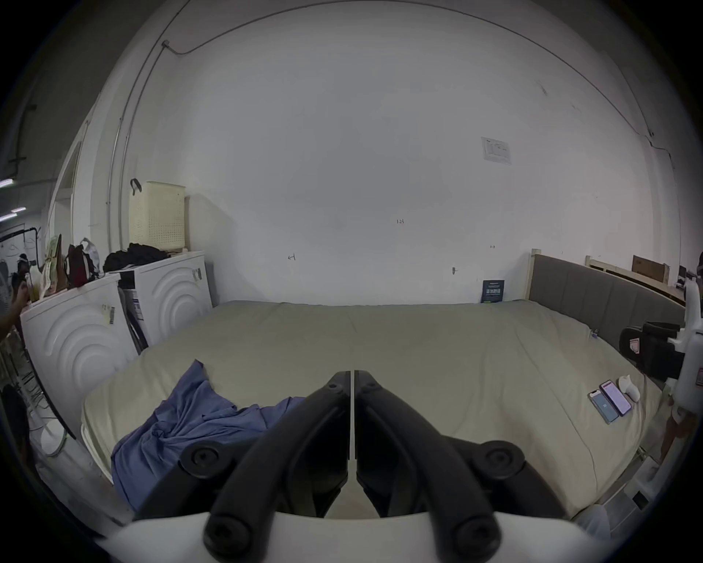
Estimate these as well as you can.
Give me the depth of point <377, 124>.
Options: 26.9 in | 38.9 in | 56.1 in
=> 38.9 in
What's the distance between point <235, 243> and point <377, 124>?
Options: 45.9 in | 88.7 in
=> 45.9 in
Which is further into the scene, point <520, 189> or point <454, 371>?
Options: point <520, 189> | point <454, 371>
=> point <520, 189>
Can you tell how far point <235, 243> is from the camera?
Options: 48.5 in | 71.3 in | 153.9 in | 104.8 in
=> 48.5 in
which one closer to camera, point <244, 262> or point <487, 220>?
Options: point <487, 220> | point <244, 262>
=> point <487, 220>
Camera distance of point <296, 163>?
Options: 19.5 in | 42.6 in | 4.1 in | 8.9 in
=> 42.6 in
